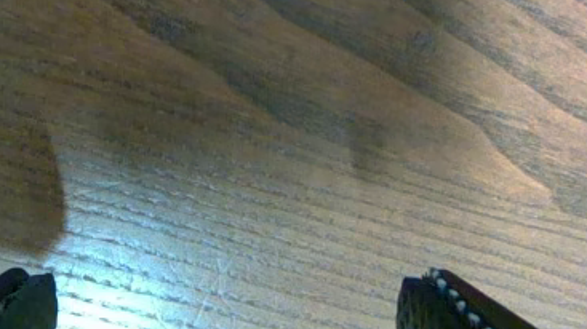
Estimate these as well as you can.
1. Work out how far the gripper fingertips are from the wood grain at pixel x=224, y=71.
The wood grain at pixel x=224, y=71 is 0.045 m away.
